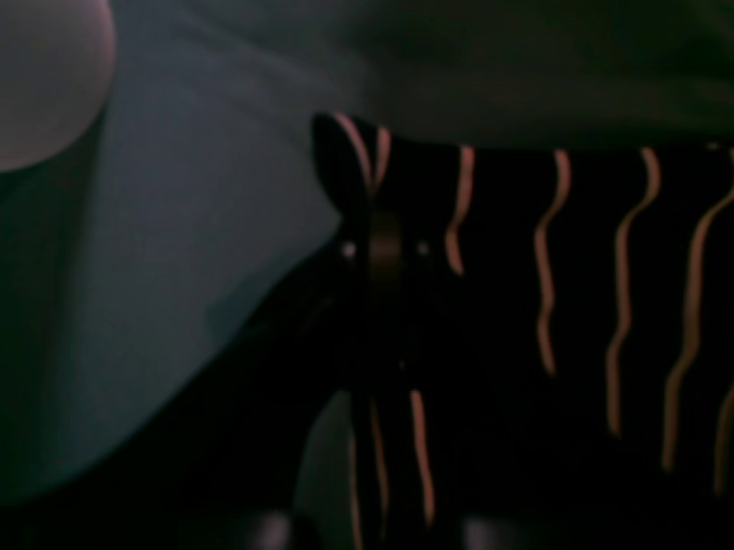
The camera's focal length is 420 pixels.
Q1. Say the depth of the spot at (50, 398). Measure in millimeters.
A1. approximately 148 millimeters

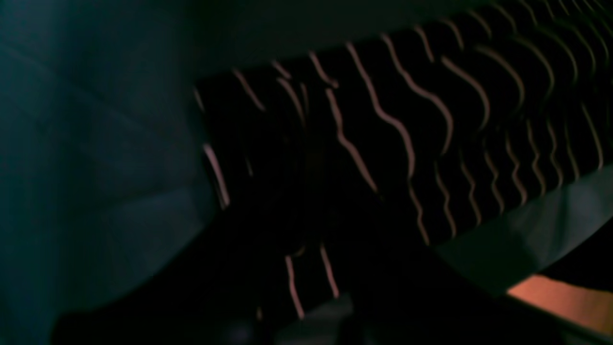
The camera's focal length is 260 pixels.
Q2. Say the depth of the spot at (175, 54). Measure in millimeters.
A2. approximately 151 millimeters

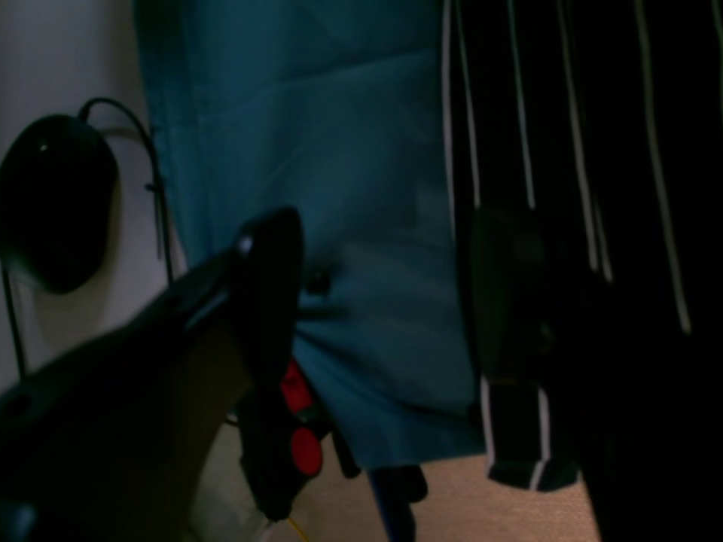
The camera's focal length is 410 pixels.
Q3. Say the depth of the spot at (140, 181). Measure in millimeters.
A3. approximately 260 millimeters

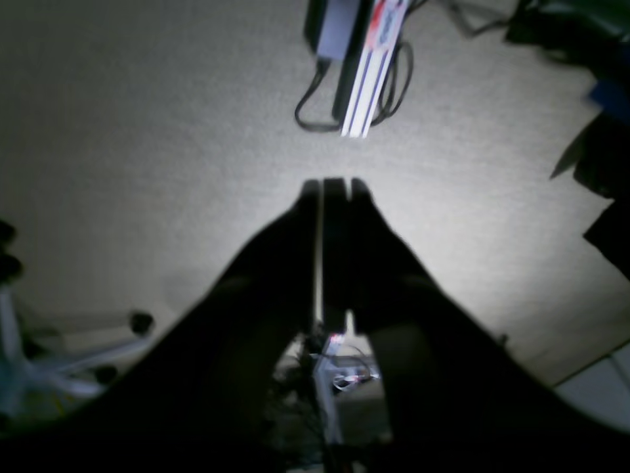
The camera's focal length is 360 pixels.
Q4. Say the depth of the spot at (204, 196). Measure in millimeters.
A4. approximately 580 millimeters

